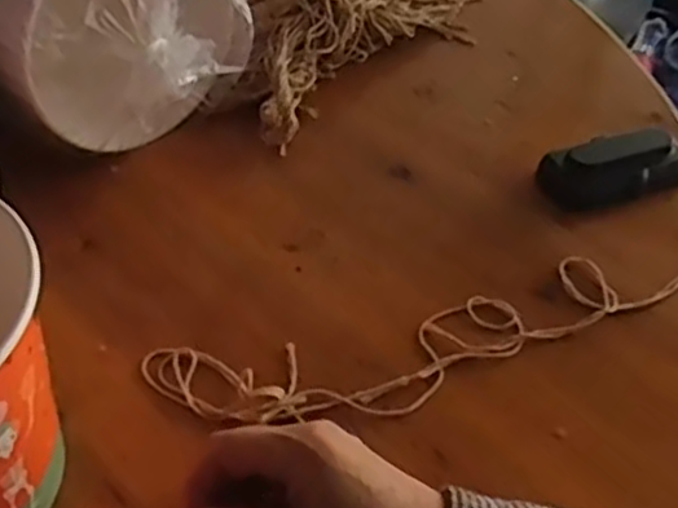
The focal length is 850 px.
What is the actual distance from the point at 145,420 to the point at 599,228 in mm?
324

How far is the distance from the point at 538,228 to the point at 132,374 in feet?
0.927

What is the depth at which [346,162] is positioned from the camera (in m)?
0.613

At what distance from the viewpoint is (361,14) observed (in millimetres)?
690

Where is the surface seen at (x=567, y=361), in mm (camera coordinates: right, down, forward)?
(130, 61, 486)

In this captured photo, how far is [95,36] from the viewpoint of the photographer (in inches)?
20.69

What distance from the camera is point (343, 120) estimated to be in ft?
2.139

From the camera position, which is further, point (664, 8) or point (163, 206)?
point (664, 8)

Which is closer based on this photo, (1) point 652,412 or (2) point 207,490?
(2) point 207,490

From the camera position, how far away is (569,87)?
684 mm

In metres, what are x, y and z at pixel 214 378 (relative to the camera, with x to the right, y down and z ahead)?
(-0.071, 0.070, 0.478)

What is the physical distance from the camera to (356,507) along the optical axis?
0.337 meters

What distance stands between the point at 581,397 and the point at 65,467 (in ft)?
0.921

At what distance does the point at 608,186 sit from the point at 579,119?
85 millimetres

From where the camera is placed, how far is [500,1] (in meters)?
0.777

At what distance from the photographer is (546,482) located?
44.1 cm

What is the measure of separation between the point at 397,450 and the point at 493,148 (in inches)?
10.74

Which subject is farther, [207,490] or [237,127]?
[237,127]

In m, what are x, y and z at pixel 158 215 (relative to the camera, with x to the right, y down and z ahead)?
(-0.124, -0.027, 0.580)

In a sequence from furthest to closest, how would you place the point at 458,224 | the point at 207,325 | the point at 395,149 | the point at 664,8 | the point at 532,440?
the point at 664,8 → the point at 395,149 → the point at 458,224 → the point at 207,325 → the point at 532,440

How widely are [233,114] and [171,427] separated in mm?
282

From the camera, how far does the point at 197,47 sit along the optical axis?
0.537 metres

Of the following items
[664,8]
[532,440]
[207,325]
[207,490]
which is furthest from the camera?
[664,8]
